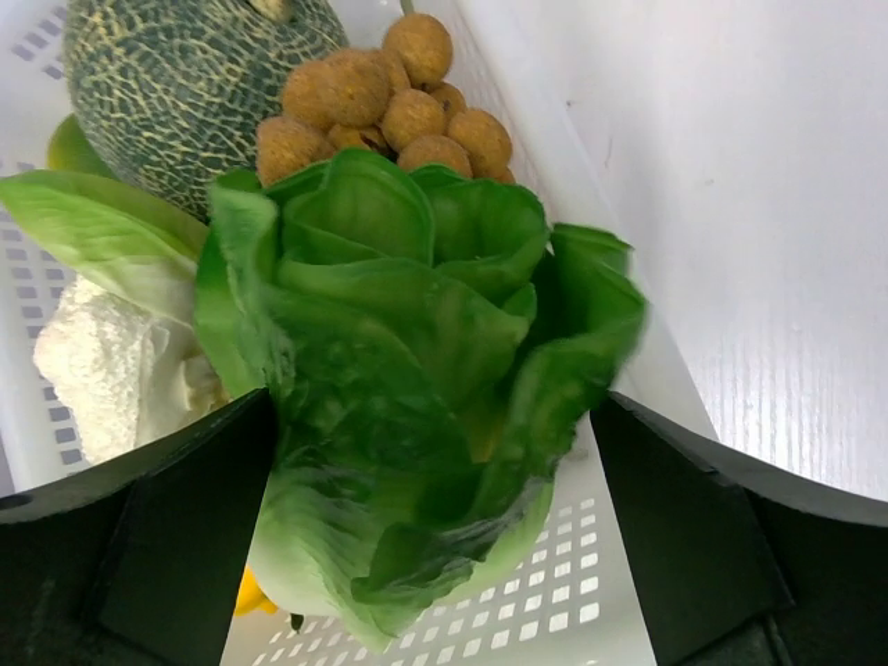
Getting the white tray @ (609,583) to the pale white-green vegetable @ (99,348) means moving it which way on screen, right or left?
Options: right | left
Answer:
left
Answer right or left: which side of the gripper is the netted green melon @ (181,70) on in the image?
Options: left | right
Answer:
left
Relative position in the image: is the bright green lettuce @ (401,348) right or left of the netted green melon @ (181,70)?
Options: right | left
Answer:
right
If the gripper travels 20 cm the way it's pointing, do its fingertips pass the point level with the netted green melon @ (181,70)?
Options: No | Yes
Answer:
Yes
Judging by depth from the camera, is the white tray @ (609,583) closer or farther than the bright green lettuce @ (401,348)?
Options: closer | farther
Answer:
farther
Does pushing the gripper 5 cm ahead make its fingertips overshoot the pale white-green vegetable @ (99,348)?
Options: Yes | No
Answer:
Yes
